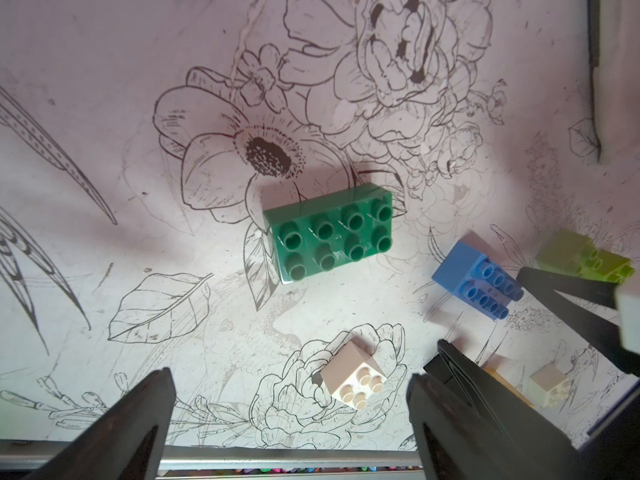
- Point column 31, row 239 is how far from the camera, in metres?
- It's 0.100 metres away.
- How far away from the viewer does point column 51, row 121 sit, in metres?
- Depth: 0.089 metres.
- What's the camera's distance to point column 399, row 189, in metres?
- I'd say 0.163 metres.
- In this photo, does point column 261, row 324 lie less than 0.08 metres from the point the shot was taken from? Answer yes or no.
- no
- For this image, determine the depth of point column 344, row 215. I need it in metres.
- Roughly 0.130 metres.
- Find the depth of point column 612, row 74. I need it in metres.
- Somewhere near 0.184 metres.
